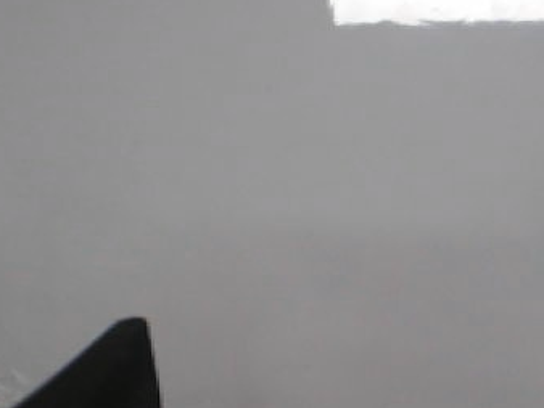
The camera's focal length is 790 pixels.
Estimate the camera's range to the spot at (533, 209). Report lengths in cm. 31.2 cm
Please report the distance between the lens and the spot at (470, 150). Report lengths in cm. 32.1 cm
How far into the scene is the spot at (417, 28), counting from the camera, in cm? 33.3 cm
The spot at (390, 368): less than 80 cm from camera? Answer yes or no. yes
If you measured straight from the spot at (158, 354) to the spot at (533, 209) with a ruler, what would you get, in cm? 16.6 cm
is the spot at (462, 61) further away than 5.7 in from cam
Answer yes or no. yes
